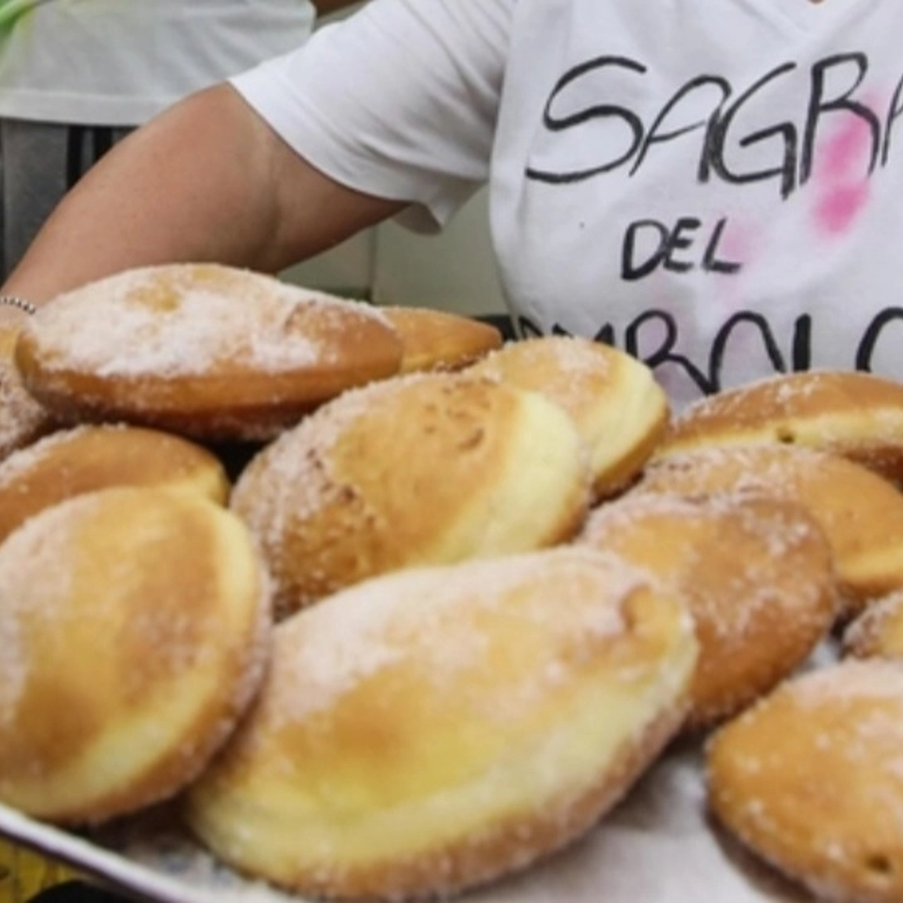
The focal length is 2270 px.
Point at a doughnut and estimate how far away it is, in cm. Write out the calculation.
Pixel: (447, 726)
Endpoints: (199, 836), (690, 622)
Size in pixels = sqrt((690 - 199)^2 + (836 - 622)^2) = 536 px
Actual size ≈ 12.4 cm
Depth = focal length * actual size / size in pixels = 2270 * 12.4 / 536 = 52.5 cm
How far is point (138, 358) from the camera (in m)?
0.627
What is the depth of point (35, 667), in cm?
53.3
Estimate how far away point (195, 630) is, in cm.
53.1
